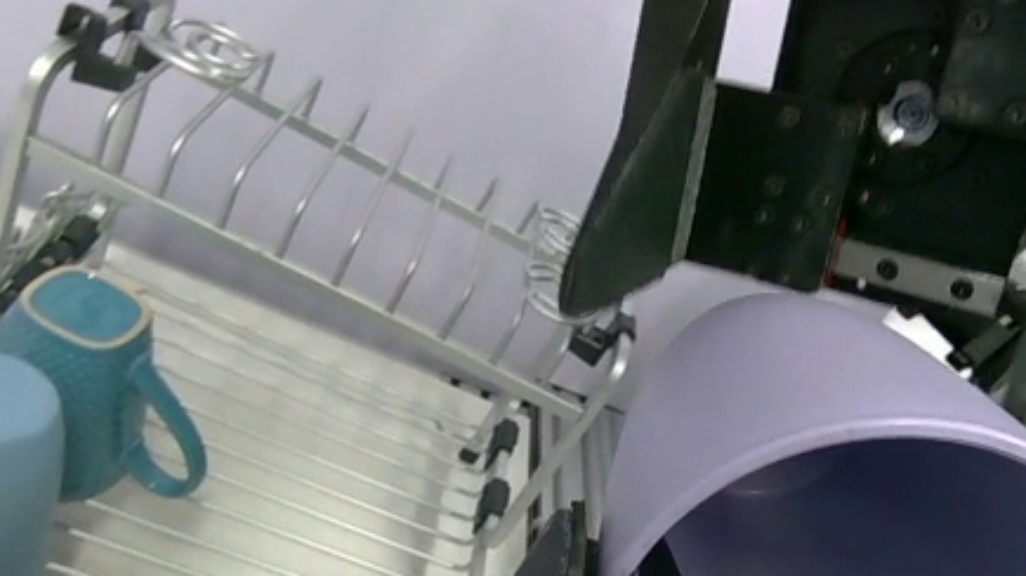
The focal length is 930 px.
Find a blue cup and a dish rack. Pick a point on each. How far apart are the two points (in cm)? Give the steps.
Blue cup: at (76, 326), depth ≈ 42.2 cm
Dish rack: at (385, 416), depth ≈ 72.1 cm
Gap in the image plane ≈ 7.1 cm
Depth gap = 72.1 - 42.2 = 29.9 cm
Straight-line distance = √(gap in the image plane² + depth gap²) = √(7.1² + 29.9²) = 30.7 cm
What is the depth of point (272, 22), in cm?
64.9
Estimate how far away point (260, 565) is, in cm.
56.3
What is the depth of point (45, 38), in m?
0.642
